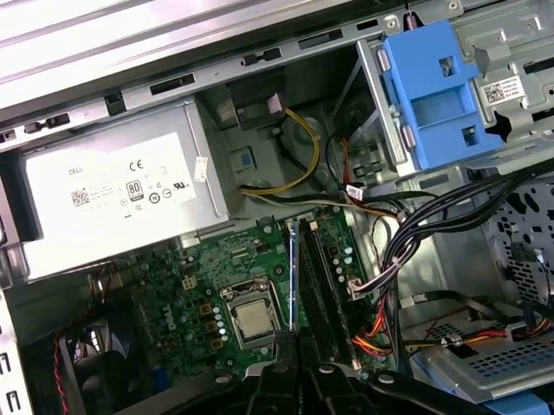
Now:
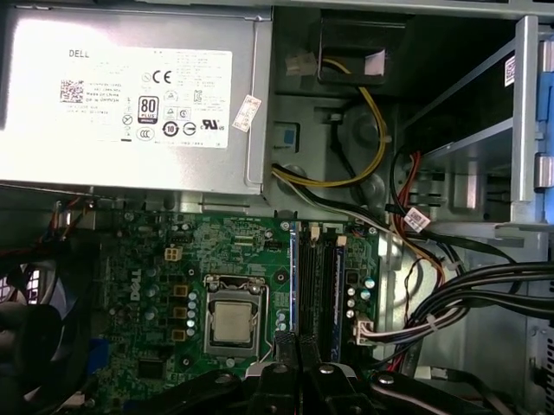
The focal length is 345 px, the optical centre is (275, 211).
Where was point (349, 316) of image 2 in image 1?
[341, 280]
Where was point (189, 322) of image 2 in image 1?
[221, 331]
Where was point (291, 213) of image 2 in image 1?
[269, 218]
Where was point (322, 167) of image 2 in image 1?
[280, 172]
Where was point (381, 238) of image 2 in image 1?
[346, 211]
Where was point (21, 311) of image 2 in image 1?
[96, 360]
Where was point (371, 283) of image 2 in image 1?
[349, 249]
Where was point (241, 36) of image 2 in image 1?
[178, 119]
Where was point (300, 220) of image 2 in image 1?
[277, 220]
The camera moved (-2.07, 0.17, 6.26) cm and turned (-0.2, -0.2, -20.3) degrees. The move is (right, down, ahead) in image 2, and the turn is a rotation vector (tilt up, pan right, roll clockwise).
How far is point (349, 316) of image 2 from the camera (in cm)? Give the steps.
Same point in image 1: (341, 280)
Lens distortion: small
With the camera's turn undone = (341, 280) rotated by (0.2, 0.2, 20.3) degrees = (314, 298)
Disparity in x = 314 - 349 = -35 px
Pixels from centre = 314 - 275 = 39 px
Depth = (focal length × move right - pixels from centre × move ahead) / disparity = (345 × (-2.07) - 39 × 6.26) / (-35) = (-714.15 - 244.14) / (-35) = -958.29 / (-35) = 27.4 cm
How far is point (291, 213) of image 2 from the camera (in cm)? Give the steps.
Same point in image 1: (269, 218)
Lens distortion: small
With the camera's turn undone = (269, 218) rotated by (0.2, 0.2, 20.3) degrees = (268, 215)
Disparity in x = 268 - 291 = -23 px
Pixels from centre = 268 - 275 = -7 px
Depth = (focal length × move right - pixels from centre × move ahead) / disparity = (345 × (-2.07) - (-7) × 6.26) / (-23) = (-714.15 - (-43.82)) / (-23) = -670.33 / (-23) = 29.1 cm
